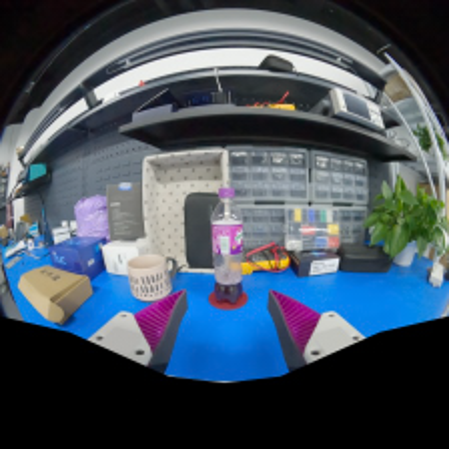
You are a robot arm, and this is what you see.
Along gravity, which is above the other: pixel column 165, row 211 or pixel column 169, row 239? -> It's pixel column 165, row 211.
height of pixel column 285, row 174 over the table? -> It's 0.287 metres up.
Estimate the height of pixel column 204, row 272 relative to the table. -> It's 0.000 metres up.
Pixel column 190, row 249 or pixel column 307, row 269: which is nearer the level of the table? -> It's pixel column 307, row 269.
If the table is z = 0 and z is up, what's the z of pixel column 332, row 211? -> It's 0.174 metres up.
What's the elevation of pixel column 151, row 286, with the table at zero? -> It's 0.047 metres up.
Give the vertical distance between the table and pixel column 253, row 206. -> Its height is 0.186 metres.
